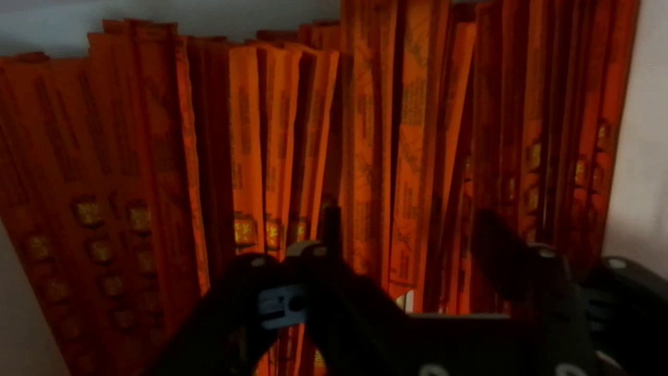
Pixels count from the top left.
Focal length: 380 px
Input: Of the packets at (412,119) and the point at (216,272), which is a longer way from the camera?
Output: The point at (216,272)
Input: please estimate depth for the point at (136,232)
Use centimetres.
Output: 21.5 centimetres
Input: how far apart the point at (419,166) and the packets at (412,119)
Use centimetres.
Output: 2.4 centimetres
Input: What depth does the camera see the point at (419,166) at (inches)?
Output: 7.5 inches
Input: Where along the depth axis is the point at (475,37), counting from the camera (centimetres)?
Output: 17.0 centimetres
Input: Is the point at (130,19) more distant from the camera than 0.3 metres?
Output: Nope
